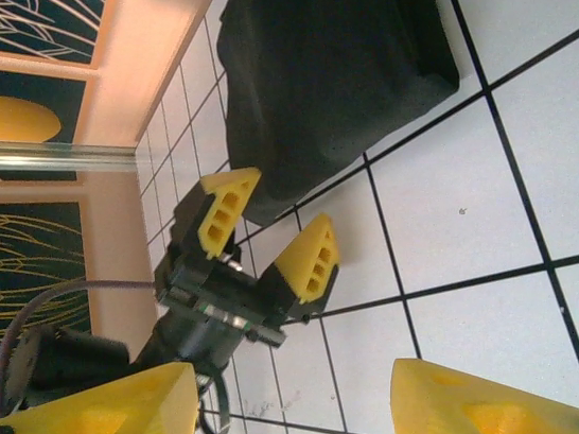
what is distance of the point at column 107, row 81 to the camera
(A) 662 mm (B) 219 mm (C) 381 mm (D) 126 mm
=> A
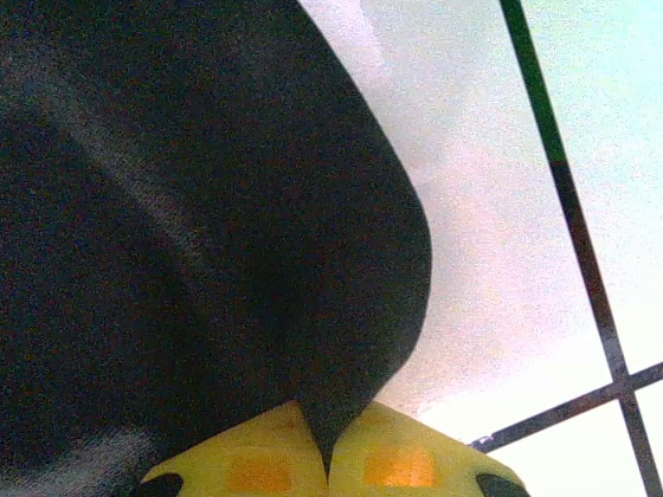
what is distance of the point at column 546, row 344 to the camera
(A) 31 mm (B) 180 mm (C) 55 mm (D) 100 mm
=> D
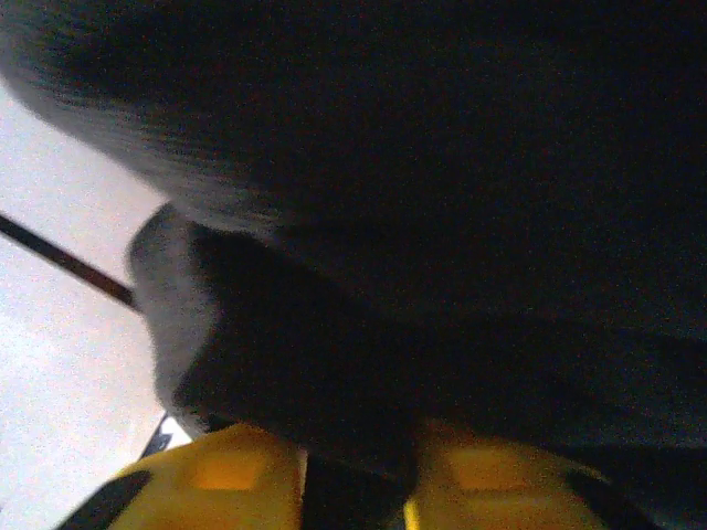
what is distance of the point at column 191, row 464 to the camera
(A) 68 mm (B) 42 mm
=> A
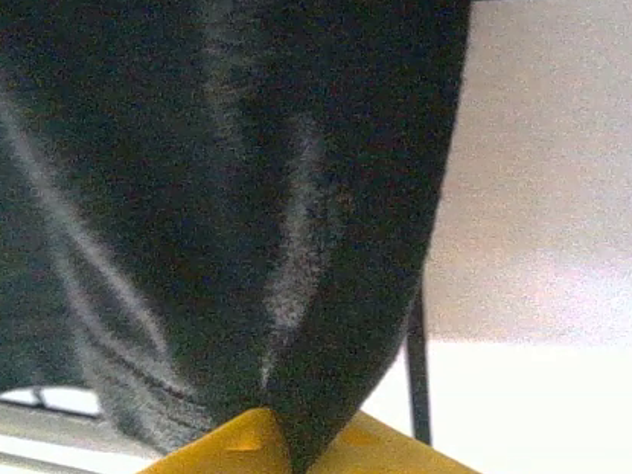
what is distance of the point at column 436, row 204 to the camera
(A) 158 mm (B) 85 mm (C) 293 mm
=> B
